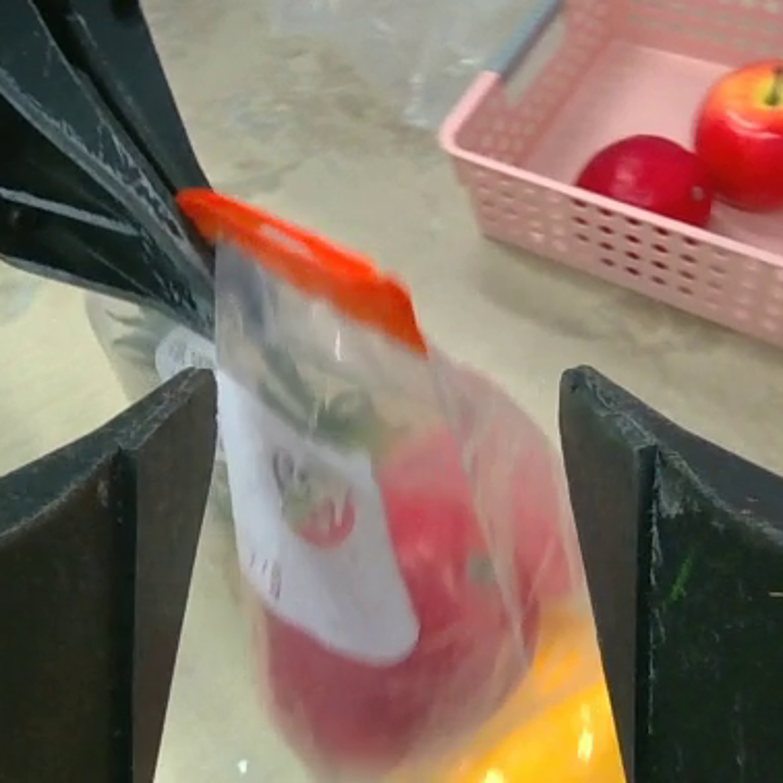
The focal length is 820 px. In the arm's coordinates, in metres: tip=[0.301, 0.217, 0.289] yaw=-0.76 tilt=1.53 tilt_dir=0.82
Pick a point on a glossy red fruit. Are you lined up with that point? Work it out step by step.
Glossy red fruit: pixel (653, 172)
Spot straight below the gripper: (528, 687)
Offset right in the picture ~ 0.094 m
Offset up in the picture ~ 0.225 m
Picture right, in the arm's axes = (cos(yaw), sin(yaw)) = (cos(-0.76), sin(-0.76)) = (0.725, -0.689)
Picture up, in the arm's axes = (-sin(yaw), cos(yaw)) = (0.689, 0.725)
Move = offset right * picture right + offset up * picture up = 0.094 * (0.725, -0.689) + 0.225 * (0.689, 0.725) = (0.223, 0.098) m
Goal = tip + move = (0.301, 0.217) + (0.223, 0.098) = (0.524, 0.315) m
Length of the move = sqrt(0.223**2 + 0.098**2) = 0.244 m
Lined up (within 0.02 m)? 0.244 >= 0.02, so no
